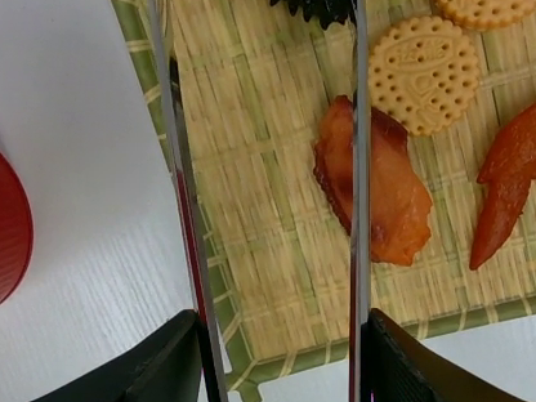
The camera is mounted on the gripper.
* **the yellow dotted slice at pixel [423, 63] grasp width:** 4.5 cm.
